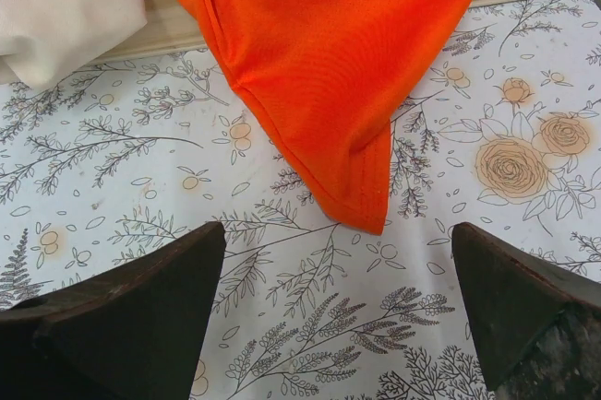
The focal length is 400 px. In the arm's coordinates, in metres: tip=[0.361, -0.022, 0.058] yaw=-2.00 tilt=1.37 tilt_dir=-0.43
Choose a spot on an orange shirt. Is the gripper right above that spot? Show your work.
Orange shirt: at (332, 68)
Going straight down, the gripper lands at: (343, 273)
Gap right in the picture ≈ -0.004 m
Gap up in the picture ≈ 0.112 m
Picture right, in the arm's axes = (cos(yaw), sin(yaw)) = (cos(-2.00), sin(-2.00)) = (-0.416, -0.909)
Picture up, in the arm's axes = (-sin(yaw), cos(yaw)) = (0.909, -0.416)
Move = gap right × picture right + gap up × picture up = -0.004 × (-0.416, -0.909) + 0.112 × (0.909, -0.416) = (0.103, -0.043) m
Target = tip + move = (0.361, -0.022) + (0.103, -0.043) = (0.464, -0.065) m
Distance to move = √(0.103² + (-0.043)²) = 0.112 m
Lined up (within 0.02 m)? 0.112 ≥ 0.02, so no
